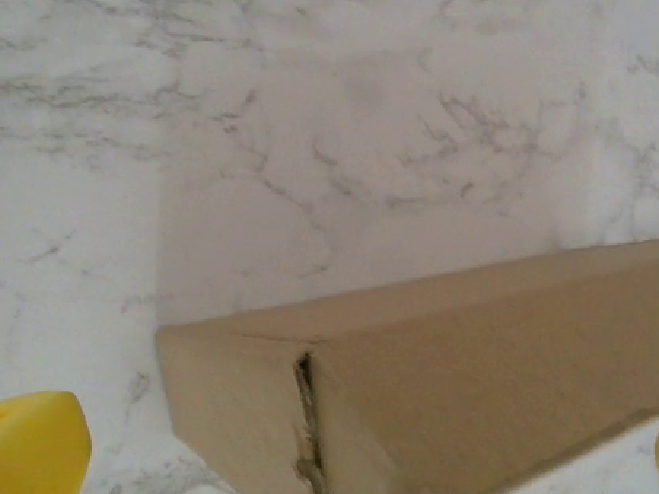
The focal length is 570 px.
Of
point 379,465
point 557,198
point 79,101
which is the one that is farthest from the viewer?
point 557,198

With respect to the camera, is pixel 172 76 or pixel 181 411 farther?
pixel 172 76

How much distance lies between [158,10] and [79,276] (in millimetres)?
137

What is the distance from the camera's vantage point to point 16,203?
25.1 cm

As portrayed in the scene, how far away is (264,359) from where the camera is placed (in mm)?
146

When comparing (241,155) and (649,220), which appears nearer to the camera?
(241,155)

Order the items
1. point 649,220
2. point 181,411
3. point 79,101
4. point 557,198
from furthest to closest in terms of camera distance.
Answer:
1. point 649,220
2. point 557,198
3. point 79,101
4. point 181,411

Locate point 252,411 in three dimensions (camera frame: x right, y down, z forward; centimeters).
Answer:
(-2.1, 4.6, 15.9)

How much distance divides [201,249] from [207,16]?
0.123 meters

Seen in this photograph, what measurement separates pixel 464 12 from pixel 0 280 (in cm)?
32.0

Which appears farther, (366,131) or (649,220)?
(649,220)

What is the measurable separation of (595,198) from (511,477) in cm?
36.6

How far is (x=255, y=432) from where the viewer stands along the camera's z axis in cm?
16.0

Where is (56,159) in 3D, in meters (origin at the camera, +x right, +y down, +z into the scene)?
(-0.121, -0.039, 0.260)

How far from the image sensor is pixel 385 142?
34.2 cm

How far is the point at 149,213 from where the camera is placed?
0.275 metres

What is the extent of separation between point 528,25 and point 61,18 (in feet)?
1.026

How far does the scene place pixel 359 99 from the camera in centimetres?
33.7

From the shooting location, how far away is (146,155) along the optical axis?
278 mm

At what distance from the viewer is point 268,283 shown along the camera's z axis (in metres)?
0.297

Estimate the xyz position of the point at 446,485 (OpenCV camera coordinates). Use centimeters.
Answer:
(2.1, 4.4, 10.2)

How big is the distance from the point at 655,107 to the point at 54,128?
46.2cm

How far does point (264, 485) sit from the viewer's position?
0.161m
